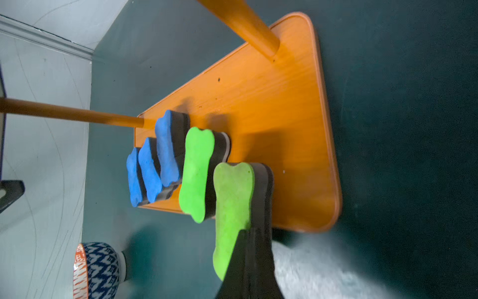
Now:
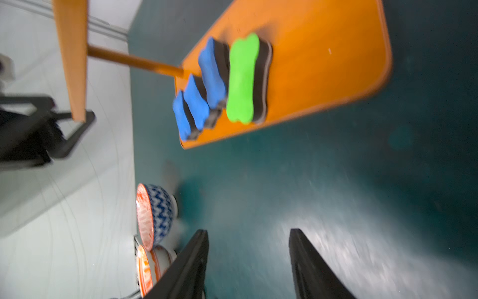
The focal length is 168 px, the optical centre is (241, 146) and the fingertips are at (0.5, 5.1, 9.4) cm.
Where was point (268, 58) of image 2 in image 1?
[226, 152]
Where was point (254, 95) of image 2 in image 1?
[207, 194]
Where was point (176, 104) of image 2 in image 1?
[130, 162]
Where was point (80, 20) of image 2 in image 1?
out of view
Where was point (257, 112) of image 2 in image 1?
[209, 211]
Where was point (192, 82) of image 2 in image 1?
[148, 148]
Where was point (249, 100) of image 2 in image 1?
[202, 199]
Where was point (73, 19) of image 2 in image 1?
out of view
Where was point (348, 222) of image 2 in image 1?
out of view
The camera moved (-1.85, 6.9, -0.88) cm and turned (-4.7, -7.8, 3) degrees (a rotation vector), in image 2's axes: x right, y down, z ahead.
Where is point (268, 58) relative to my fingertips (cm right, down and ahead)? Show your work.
Same point in image 1: (226, 152)
Lens distortion: small
With the camera's turn undone = (226, 152) rotated by (4.7, 7.8, -3) degrees = (249, 138)
Parallax in y = 138 - 58 = 80 px
Pixels from centre = 138 - 146 = -8 px
Depth = (focal length * move down - pixels from centre * move ahead) / parallax = (168 * 6.9 - (-8) * (-0.88)) / 80 = (1159.2 - 7.04) / 80 = 1152.16 / 80 = 14.4 cm
Right of the camera ~ 2.3 cm
Down from the camera ~ -7.1 cm
From the fingertips = (right, down, depth) - fingertips = (2.3, -7.1, 14.4) - (0.5, 5.1, 9.4) = (1.8, -12.2, 5.0) cm
Would closing now pinch that exact spot? no
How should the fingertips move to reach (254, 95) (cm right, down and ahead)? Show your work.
Same point in image 1: (207, 194)
Lens distortion: small
With the camera's turn undone = (207, 194) rotated by (4.7, 7.8, -3) degrees = (233, 180)
Parallax in y = 180 - 95 = 85 px
Pixels from centre = 180 - 146 = 34 px
Depth = (focal length * move down - pixels from centre * move ahead) / parallax = (168 * 6.9 - 34 * (-0.88)) / 85 = (1159.2 - (-29.92)) / 85 = 1189.12 / 85 = 14.0 cm
Right of the camera ~ 1.1 cm
Down from the camera ~ -4.0 cm
From the fingertips = (right, down, depth) - fingertips = (1.1, -4.0, 14.0) - (0.5, 5.1, 9.4) = (0.6, -9.1, 4.6) cm
Would closing now pinch that exact spot? no
